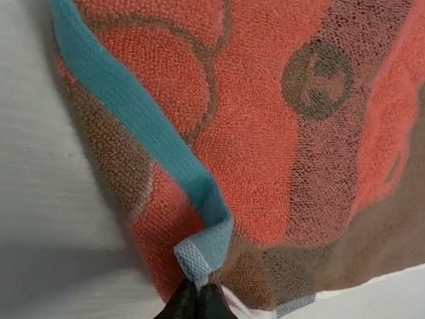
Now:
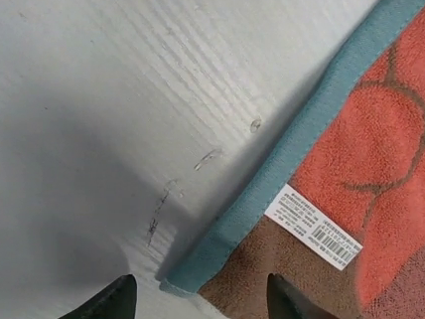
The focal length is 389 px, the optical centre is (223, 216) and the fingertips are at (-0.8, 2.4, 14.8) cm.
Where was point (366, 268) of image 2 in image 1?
[248, 212]
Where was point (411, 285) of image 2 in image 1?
[318, 191]
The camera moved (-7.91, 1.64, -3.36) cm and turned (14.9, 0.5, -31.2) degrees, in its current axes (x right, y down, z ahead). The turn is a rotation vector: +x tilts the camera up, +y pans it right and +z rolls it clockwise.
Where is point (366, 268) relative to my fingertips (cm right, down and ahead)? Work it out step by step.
In image 1: (248, 212)
Lens distortion: small
Without the rotation = (248, 212) rotated by (-14.9, -0.5, 31.2) degrees = (216, 323)
Shift in x = 216 - 366 = -150 px
Pixels from centre = 216 - 223 = -7 px
Depth = (focal length × move right - pixels from centre × move ahead) / shift = (389 × (-7.91) - (-7) × (-3.36)) / (-150) = (-3076.99 - 23.52) / (-150) = -3100.51 / (-150) = 20.7 cm
Right of the camera = (x - centre x) × depth / focal length = (366 - 223) × 20.7 / 389 = 7.6 cm
Down from the camera = (y - centre y) × depth / focal length = (268 - 216) × 20.7 / 389 = 2.8 cm
Offset = (right, down, depth) - fingertips = (7.6, 2.8, 20.7) - (-0.8, 2.4, 14.8) = (8.4, 0.4, 5.9) cm
Between the fingers? no
